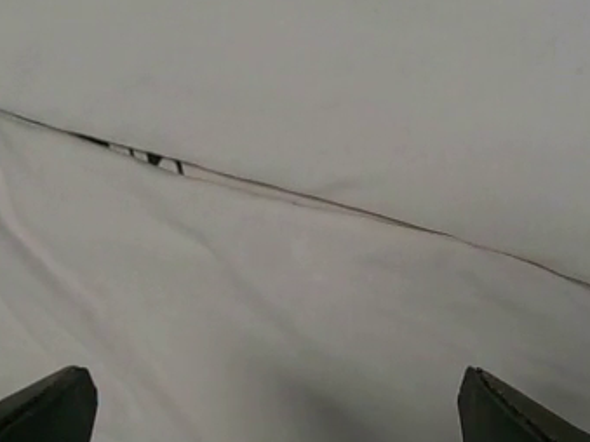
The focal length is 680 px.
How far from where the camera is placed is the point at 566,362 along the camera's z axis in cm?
20.0

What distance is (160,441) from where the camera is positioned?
26.3 centimetres

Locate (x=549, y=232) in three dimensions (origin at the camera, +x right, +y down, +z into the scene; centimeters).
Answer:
(7.5, 0.4, 20.1)

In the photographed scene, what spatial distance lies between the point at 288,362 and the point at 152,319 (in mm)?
58

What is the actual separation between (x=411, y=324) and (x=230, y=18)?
0.118 m

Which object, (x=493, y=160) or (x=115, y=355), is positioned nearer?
(x=493, y=160)

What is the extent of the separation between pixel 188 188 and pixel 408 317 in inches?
3.58

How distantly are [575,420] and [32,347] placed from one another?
216mm

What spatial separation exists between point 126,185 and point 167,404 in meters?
0.086

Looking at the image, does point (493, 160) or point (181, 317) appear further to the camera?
point (181, 317)

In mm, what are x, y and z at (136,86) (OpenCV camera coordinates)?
(-57, -48, 253)

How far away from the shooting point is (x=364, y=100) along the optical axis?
220 mm

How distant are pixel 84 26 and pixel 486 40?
146 mm

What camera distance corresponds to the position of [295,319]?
0.236m

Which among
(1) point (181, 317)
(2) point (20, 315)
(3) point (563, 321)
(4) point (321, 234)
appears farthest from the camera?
(2) point (20, 315)

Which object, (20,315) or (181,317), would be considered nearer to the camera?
(181,317)

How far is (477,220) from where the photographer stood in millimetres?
209

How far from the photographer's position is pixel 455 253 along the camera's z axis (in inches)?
8.33

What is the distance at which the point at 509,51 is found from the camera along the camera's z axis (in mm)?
202

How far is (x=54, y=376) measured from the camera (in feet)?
0.429

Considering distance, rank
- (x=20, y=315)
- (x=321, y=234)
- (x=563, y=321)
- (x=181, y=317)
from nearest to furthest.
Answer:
(x=563, y=321) < (x=321, y=234) < (x=181, y=317) < (x=20, y=315)

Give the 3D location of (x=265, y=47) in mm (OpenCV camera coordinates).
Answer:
(-10, -56, 233)

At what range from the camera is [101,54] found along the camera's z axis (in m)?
0.259
